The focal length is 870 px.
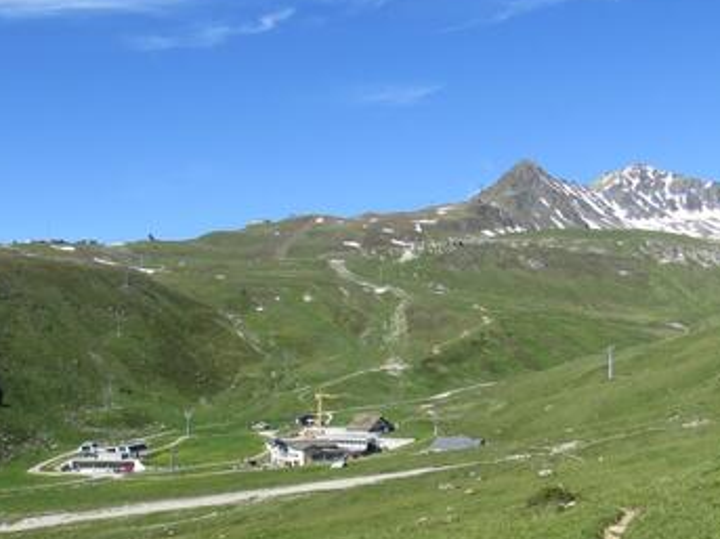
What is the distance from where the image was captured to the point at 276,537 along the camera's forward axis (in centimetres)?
6413

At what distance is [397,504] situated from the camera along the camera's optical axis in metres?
71.0

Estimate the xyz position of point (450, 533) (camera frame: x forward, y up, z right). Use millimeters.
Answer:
(45659, -14212, 4833)

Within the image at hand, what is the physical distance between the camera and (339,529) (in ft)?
203

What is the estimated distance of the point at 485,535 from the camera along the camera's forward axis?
42344 mm

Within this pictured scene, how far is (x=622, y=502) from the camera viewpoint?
44.5m

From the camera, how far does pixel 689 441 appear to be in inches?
2777

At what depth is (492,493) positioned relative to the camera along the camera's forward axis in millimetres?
63282

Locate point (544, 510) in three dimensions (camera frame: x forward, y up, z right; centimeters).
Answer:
(4857, -1381, 1052)

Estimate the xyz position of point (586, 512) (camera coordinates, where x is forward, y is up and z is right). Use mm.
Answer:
(42351, -12158, 11276)

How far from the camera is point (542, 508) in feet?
163

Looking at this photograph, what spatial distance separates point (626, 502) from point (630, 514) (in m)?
2.65

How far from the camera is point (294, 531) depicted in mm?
65235
